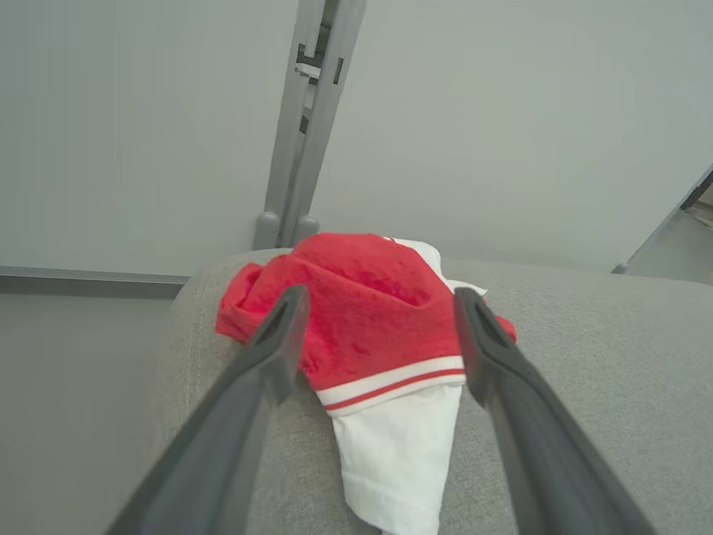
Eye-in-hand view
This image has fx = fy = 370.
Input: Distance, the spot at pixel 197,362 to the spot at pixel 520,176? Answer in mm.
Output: ~611 mm
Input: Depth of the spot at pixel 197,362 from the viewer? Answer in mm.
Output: Estimated at 259 mm.
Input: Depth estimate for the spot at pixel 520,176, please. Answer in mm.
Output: Roughly 648 mm from the viewpoint.
